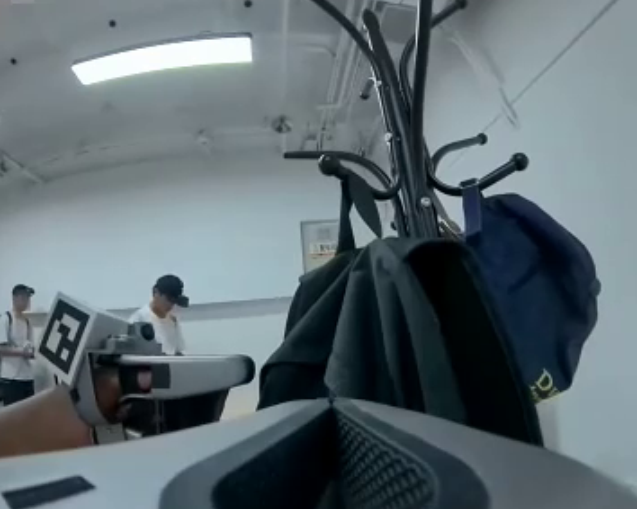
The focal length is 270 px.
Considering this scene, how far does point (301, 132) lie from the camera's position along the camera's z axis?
105.72 inches

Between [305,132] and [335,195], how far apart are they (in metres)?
0.729

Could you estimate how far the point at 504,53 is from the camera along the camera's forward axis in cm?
102.7

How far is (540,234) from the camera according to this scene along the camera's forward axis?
0.217 metres

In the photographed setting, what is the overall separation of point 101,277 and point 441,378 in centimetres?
320.8

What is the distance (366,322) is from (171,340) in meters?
2.245

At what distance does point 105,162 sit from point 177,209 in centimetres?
113.0

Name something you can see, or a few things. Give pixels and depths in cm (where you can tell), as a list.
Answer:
- dark blue bag [538, 285]: 21.1 cm
- backpack [391, 319]: 16.8 cm
- coat rack [407, 85]

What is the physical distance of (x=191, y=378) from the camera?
7.33 inches

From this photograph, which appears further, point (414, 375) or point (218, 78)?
point (218, 78)

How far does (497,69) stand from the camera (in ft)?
3.628

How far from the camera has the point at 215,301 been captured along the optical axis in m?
2.503

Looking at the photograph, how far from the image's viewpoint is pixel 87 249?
2.411m

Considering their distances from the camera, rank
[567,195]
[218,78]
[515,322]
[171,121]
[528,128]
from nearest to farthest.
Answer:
[515,322], [567,195], [528,128], [218,78], [171,121]

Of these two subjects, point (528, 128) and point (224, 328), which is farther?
point (224, 328)

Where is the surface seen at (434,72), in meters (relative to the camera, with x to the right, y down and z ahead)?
(0.801, -1.310, 1.650)

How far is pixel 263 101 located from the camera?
2315 mm

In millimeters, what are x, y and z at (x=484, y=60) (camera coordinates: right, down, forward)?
(890, -1090, 1172)
